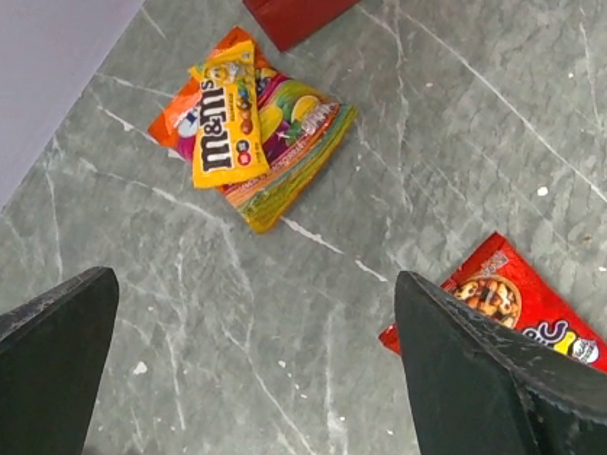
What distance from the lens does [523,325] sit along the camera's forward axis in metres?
0.38

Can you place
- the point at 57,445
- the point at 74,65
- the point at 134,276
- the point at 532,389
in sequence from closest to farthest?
the point at 532,389, the point at 57,445, the point at 134,276, the point at 74,65

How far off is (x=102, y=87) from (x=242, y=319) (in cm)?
32.4

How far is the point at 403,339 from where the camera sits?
0.460 feet

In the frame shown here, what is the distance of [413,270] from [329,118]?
143 mm

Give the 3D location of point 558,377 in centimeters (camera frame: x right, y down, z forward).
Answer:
(3.6, 2.1, 8.1)

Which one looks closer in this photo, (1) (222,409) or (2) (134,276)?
(1) (222,409)

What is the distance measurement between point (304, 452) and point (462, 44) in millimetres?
356

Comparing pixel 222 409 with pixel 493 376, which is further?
pixel 222 409

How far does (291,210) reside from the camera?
0.49 m

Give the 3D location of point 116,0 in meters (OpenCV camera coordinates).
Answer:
(-0.210, -0.254, 0.619)

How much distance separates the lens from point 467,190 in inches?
17.56

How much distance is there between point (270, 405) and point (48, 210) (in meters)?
0.33

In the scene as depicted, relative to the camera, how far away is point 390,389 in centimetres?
42.3

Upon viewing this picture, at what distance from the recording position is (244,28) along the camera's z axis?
1.883 ft

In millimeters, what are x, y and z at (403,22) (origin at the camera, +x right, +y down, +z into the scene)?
(90, -185, 511)

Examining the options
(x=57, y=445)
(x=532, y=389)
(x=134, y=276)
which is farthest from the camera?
(x=134, y=276)

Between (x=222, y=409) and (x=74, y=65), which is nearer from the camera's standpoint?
(x=222, y=409)

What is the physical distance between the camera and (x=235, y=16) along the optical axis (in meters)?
0.58

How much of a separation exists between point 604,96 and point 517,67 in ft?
0.22

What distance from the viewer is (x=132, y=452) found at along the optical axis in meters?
0.48

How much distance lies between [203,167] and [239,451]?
0.758 ft

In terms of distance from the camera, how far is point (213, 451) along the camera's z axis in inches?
17.90
